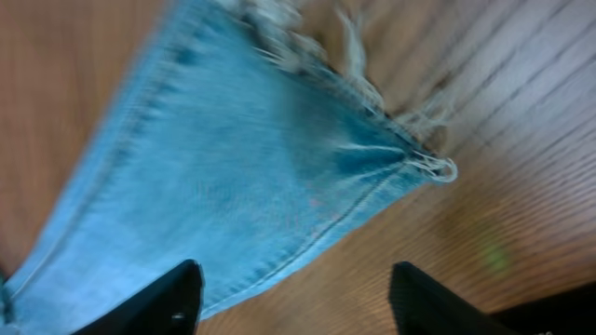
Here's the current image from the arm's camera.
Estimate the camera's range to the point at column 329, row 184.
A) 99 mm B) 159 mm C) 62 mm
B
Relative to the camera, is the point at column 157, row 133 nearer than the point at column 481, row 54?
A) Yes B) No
B
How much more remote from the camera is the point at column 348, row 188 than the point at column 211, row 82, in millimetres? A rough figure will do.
25 mm.
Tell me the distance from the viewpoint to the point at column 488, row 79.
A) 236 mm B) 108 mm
B
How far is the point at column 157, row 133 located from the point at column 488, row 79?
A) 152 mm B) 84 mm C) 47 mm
A
